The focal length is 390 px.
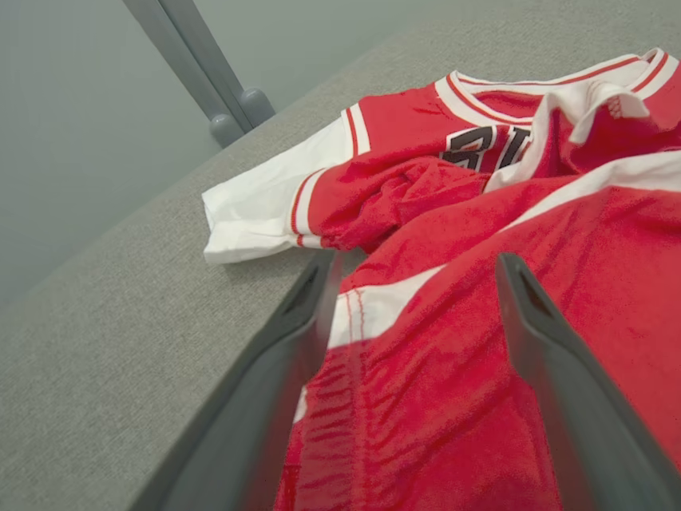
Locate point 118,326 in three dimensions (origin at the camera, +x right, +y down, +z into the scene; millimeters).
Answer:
(-121, 39, 236)

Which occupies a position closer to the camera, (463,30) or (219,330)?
(219,330)

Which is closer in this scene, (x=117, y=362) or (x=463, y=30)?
(x=117, y=362)

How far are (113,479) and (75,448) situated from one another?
1.18 inches

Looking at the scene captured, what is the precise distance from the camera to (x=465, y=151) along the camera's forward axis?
17.1 centimetres

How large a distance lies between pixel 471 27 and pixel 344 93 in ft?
0.404

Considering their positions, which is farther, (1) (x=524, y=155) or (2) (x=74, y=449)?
(2) (x=74, y=449)

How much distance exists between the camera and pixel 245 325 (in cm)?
21.0

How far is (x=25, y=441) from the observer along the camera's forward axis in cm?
21.5

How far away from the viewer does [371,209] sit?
0.557 feet

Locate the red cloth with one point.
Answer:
(655, 287)

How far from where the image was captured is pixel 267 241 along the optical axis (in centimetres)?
20.3

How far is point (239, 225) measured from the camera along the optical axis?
21.4 centimetres

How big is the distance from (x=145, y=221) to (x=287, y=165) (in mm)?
106

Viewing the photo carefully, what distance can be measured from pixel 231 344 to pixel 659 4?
0.397 metres

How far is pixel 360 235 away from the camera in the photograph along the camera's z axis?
178mm

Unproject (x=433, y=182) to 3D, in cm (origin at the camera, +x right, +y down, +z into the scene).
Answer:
(4.1, -3.2, 16.6)

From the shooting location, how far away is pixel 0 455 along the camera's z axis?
215 mm
